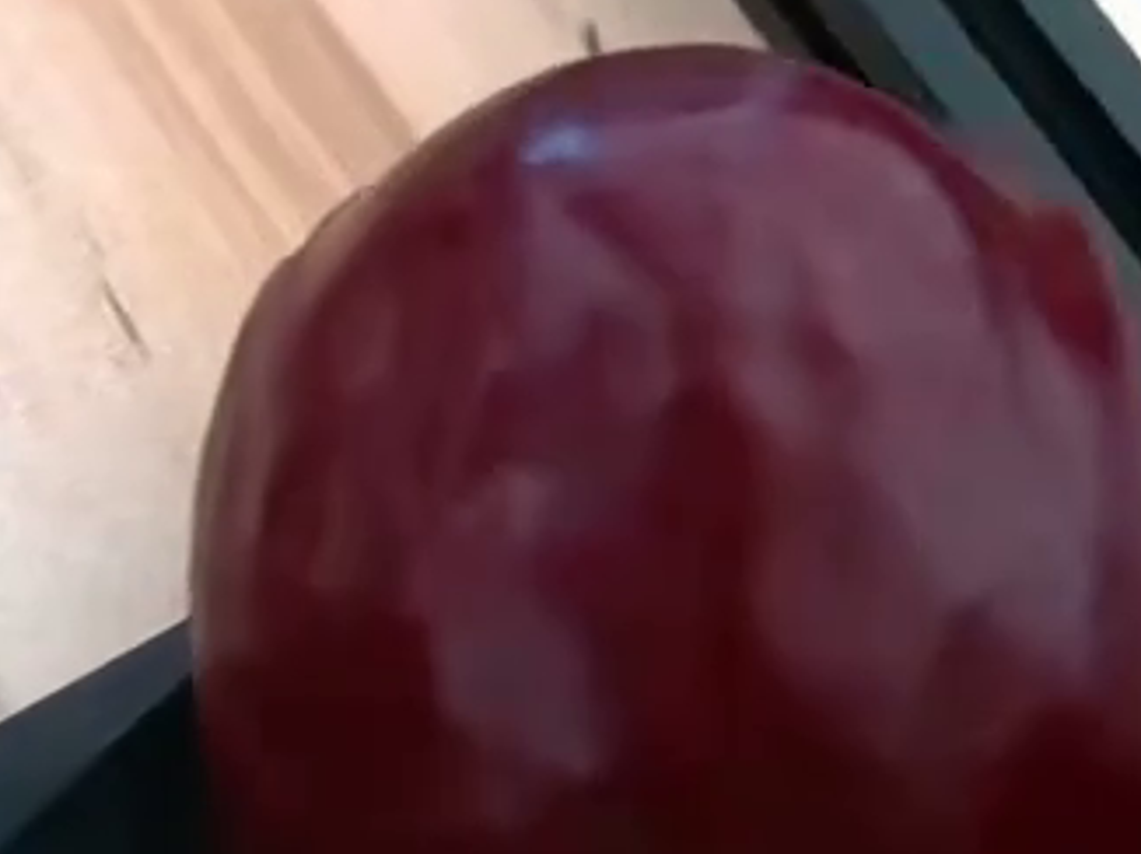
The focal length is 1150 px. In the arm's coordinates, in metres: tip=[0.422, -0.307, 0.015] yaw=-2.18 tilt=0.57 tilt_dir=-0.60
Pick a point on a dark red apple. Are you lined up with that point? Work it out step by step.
Dark red apple: at (687, 565)
Spot straight below the gripper: (633, 635)
Gap right in the image ≈ -0.002 m
Gap up in the image ≈ 0.001 m
Image right, in the arm's axes = (cos(yaw), sin(yaw)) = (cos(-2.18), sin(-2.18)) = (-0.572, -0.820)
Image up, in the arm's axes = (-sin(yaw), cos(yaw)) = (0.820, -0.572)
Move = gap right × image right + gap up × image up = -0.002 × (-0.572, -0.820) + 0.001 × (0.820, -0.572) = (0.002, 0.001) m
New position = tip + move = (0.422, -0.307) + (0.002, 0.001) = (0.424, -0.306) m
Length of the move = √(0.002² + 0.001²) = 0.002 m
Lined up (within 0.02 m)? 0.002 < 0.02, so yes
